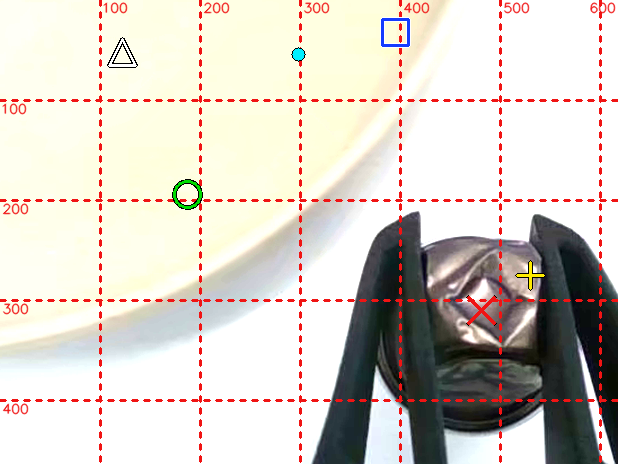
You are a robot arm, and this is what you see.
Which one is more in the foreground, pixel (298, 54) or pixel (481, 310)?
pixel (481, 310)

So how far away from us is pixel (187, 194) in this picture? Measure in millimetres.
158

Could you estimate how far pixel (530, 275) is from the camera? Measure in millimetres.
108

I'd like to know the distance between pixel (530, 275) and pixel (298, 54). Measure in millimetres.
79

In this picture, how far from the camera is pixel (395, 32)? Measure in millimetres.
159

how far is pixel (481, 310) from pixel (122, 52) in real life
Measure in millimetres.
102

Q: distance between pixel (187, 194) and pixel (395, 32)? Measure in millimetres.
56

